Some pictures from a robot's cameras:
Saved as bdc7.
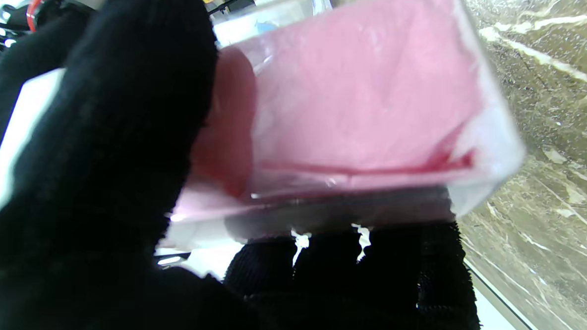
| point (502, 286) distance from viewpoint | 0.40 m |
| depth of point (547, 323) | 0.34 m |
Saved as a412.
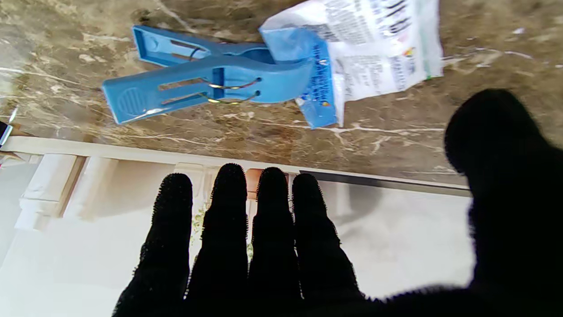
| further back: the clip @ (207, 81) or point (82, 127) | Point (82, 127) |
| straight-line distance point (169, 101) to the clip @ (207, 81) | 0.03 m |
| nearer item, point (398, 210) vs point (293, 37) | Point (293, 37) |
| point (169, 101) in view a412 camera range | 0.16 m |
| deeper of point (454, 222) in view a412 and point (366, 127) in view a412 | Point (454, 222) in view a412 |
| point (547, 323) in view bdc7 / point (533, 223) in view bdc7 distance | 0.20 m |
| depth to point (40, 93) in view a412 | 0.32 m |
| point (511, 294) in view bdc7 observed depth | 0.39 m |
